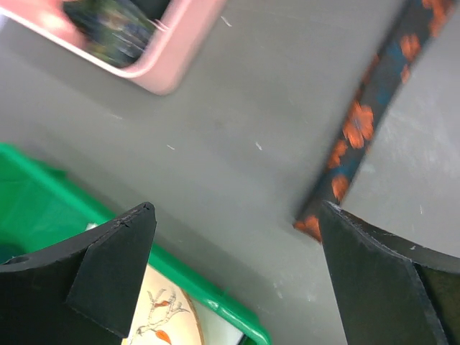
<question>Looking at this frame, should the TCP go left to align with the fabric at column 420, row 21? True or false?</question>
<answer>false</answer>
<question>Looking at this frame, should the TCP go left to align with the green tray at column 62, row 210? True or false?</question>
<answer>true</answer>
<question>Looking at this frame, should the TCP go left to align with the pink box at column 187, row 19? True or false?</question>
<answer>true</answer>
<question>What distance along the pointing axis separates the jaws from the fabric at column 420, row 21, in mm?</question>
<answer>232 millimetres</answer>
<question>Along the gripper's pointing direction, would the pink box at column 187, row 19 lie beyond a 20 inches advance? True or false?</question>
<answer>false</answer>
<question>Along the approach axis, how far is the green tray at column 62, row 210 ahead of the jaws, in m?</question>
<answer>0.111 metres</answer>
